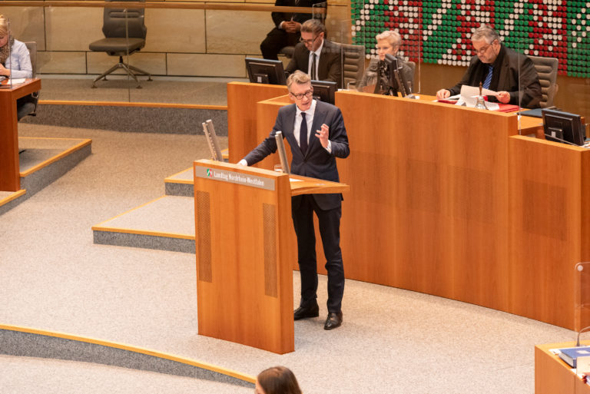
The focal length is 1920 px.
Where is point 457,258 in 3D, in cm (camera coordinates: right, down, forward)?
(97, 37, 1145)

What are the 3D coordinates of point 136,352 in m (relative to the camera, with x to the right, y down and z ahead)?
(-0.84, 0.83, 10.23)

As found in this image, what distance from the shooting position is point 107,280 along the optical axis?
12375mm

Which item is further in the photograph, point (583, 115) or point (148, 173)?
point (148, 173)

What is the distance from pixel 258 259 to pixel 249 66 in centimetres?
449

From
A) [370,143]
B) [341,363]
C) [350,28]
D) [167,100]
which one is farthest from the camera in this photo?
[167,100]

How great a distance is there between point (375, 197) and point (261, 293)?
86.7 inches

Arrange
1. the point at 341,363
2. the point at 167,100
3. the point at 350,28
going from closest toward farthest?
the point at 341,363
the point at 350,28
the point at 167,100

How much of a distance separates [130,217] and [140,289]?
2349 millimetres

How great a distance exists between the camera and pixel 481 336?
10.4 metres

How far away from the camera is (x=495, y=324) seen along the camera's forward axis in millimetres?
10734

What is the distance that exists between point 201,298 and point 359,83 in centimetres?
294

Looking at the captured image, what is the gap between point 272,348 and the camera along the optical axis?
10008 millimetres

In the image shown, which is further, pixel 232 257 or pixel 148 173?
pixel 148 173

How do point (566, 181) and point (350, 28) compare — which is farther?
point (350, 28)

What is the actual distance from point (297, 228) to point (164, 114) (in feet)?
31.4

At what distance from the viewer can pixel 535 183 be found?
1045 centimetres

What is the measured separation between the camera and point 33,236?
46.7 ft

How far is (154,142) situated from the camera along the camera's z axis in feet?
63.6

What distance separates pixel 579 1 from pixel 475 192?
3215mm

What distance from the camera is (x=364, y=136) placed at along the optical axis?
1184cm

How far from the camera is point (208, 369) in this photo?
9727 mm

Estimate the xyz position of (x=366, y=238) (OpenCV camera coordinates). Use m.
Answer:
(0.45, 0.26, 12.16)
